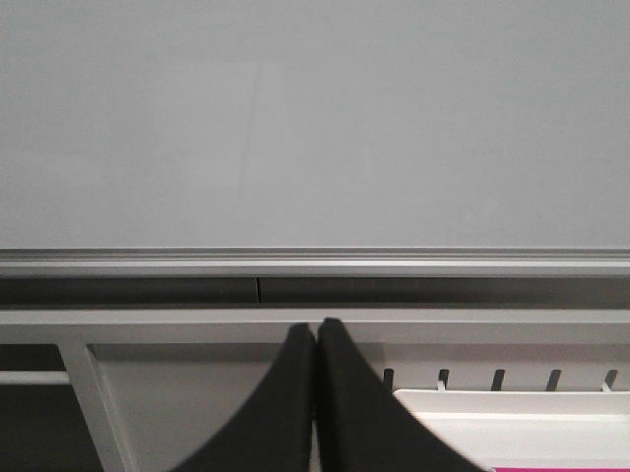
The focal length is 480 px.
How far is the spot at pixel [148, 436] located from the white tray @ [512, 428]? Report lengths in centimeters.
28.5 centimeters
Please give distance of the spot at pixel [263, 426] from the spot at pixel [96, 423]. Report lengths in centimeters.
36.9 centimeters
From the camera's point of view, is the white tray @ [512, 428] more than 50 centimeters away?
no
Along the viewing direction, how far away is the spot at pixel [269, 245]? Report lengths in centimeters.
29.6 centimeters
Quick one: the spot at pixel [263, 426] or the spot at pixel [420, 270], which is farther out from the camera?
the spot at pixel [420, 270]
